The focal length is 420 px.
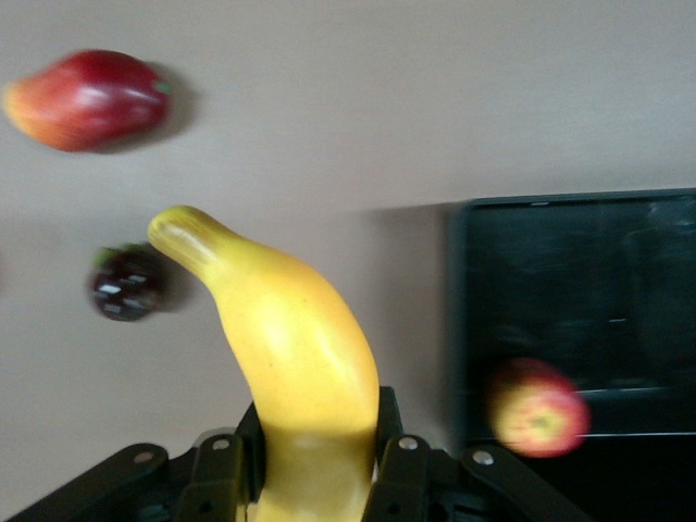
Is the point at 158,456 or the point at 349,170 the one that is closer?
the point at 158,456

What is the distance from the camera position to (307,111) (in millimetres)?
337

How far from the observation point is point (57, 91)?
0.293 meters

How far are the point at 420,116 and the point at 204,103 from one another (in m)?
0.174

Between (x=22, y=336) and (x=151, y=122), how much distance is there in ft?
0.819

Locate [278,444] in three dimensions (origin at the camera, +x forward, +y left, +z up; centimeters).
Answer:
(12.8, 2.2, -5.4)

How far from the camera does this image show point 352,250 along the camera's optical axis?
1.183 feet

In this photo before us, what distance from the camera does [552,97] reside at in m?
0.325

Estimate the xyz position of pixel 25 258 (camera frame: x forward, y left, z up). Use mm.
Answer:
(376, 293, 7)

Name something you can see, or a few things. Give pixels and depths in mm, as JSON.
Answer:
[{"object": "banana", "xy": [285, 359], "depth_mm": 123}]

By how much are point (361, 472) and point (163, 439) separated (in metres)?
0.358

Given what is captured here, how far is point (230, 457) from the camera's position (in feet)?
0.362

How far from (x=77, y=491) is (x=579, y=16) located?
0.397 m

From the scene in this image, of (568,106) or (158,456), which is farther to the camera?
(568,106)

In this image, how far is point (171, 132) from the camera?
346 millimetres

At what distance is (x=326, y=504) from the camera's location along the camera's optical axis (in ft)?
0.411

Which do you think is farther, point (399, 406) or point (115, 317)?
point (399, 406)

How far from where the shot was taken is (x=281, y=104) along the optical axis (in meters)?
0.337
